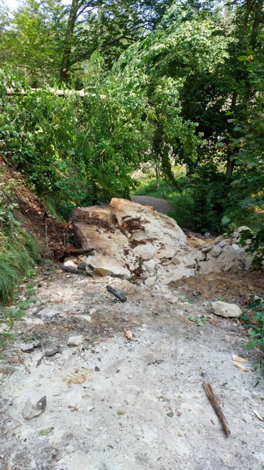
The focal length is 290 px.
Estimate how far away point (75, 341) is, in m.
2.71
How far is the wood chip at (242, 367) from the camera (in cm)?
254.9
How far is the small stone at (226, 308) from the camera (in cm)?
338.1
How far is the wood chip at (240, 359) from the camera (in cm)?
266.7
